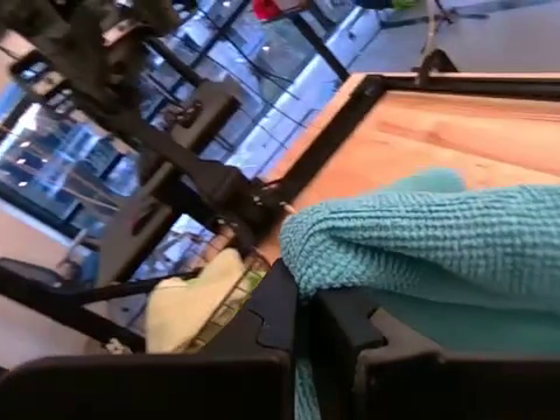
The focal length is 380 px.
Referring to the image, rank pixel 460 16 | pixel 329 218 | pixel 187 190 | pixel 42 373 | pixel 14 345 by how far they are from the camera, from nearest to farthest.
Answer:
pixel 42 373, pixel 329 218, pixel 187 190, pixel 460 16, pixel 14 345

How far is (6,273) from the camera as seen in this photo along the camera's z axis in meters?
0.617

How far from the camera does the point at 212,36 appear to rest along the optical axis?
3.355 metres

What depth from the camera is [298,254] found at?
9.0 centimetres

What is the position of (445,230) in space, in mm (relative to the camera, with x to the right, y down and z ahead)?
(38, 5, 87)

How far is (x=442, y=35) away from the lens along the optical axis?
7.899 ft

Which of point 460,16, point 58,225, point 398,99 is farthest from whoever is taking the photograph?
point 58,225

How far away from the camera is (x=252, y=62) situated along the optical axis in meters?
3.524

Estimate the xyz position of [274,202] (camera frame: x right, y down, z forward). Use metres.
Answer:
(-0.011, -0.015, 0.747)

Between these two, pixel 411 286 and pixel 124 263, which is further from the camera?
pixel 124 263

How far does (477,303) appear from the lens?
104 mm

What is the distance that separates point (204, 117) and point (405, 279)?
1121 mm

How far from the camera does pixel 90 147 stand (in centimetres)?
327.1

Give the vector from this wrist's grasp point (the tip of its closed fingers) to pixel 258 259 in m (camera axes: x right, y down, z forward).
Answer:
(-0.049, 0.076, 0.612)

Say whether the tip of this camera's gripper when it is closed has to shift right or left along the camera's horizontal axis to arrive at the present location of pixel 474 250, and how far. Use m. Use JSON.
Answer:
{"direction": "right", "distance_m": 0.037}

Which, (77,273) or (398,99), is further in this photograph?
(77,273)

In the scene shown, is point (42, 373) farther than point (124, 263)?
No

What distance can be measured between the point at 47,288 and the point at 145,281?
6.59 inches

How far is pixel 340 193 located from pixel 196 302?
31.0 cm

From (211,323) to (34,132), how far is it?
339.7 centimetres

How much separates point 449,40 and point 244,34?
1.839 meters

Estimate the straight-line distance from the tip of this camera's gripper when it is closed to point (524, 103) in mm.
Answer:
522

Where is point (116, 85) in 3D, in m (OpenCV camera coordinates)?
(-0.168, -0.127, 0.381)

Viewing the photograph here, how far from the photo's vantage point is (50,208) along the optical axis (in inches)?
133.56

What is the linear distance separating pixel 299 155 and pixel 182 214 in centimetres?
49.0

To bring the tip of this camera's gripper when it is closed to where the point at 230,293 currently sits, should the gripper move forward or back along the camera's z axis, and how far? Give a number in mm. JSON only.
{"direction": "forward", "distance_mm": 379}

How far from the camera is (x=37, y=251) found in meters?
3.249
